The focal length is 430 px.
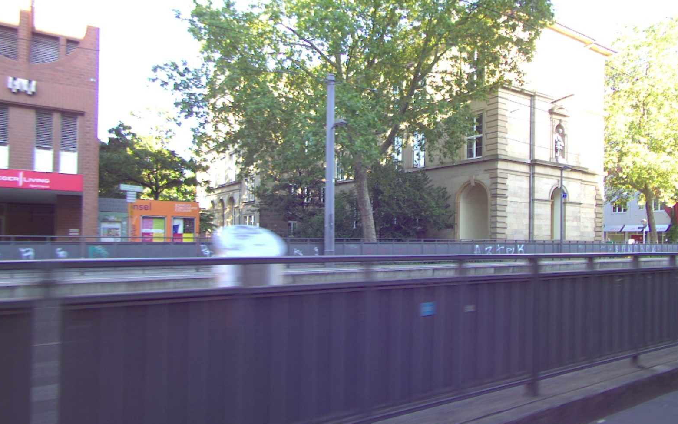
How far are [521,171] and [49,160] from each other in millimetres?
27083

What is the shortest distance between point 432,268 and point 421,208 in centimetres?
1420

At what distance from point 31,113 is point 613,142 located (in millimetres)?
42774

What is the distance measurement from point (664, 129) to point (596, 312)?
3975 centimetres

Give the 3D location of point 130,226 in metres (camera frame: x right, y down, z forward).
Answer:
(-10.99, 0.77, 22.61)

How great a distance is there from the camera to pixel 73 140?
62.1 feet

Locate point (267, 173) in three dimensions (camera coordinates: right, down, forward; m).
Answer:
(-3.17, -1.66, 19.17)

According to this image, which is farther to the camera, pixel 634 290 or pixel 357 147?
pixel 357 147

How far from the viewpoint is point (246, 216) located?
41397 mm

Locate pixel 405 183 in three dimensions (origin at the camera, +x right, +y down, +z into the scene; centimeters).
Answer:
(466, -190, 2999)

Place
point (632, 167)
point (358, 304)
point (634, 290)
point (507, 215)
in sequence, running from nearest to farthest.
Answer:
point (634, 290), point (358, 304), point (507, 215), point (632, 167)

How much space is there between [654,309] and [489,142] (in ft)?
84.5

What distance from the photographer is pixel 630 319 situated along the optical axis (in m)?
3.70

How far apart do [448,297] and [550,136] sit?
84.5 ft

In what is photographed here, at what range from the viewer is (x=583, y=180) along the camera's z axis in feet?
109

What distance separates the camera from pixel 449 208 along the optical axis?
29.0 meters

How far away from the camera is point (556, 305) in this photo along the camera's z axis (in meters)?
3.15

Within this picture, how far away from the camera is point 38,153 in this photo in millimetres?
18302

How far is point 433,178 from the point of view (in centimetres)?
3217

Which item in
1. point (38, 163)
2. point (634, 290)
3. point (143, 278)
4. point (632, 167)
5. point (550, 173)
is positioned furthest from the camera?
point (632, 167)

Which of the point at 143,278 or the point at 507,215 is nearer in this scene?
the point at 143,278

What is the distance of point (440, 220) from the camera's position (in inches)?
1179

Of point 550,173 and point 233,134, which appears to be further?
point 550,173
